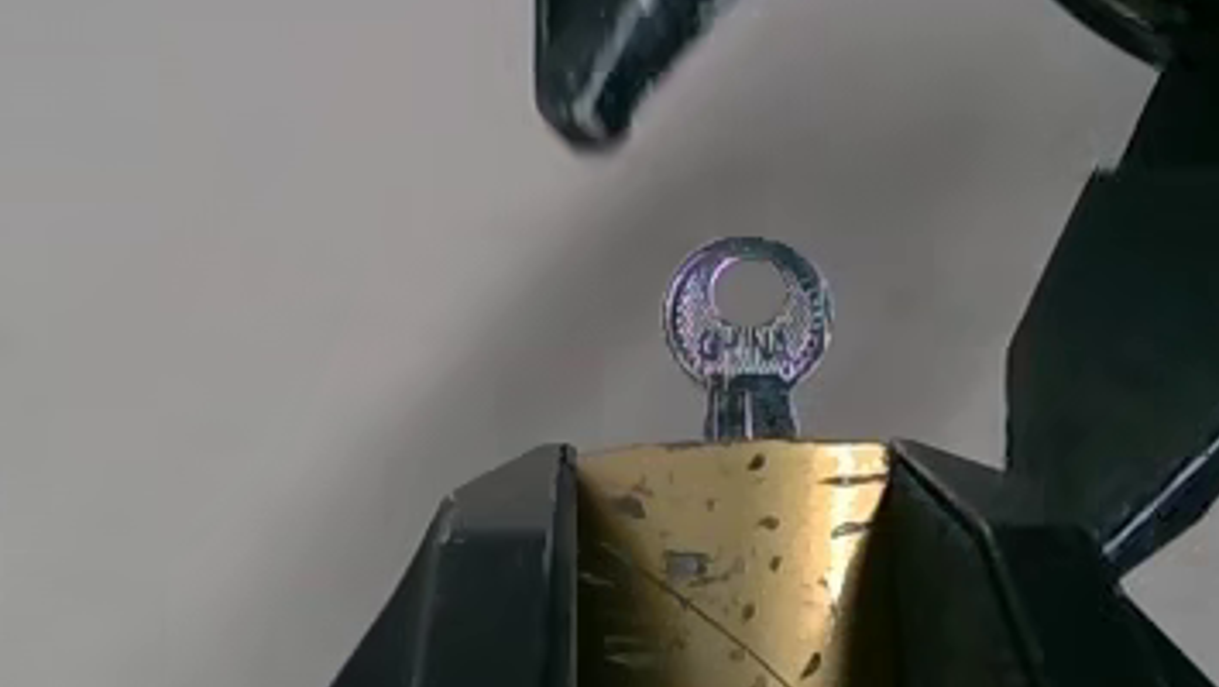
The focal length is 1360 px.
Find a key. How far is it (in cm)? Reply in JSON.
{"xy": [743, 328], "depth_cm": 11.5}
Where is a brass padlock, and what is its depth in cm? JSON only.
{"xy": [736, 599], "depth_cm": 9.6}
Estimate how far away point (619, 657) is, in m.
0.095
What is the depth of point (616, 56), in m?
0.075
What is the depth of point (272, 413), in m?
0.270
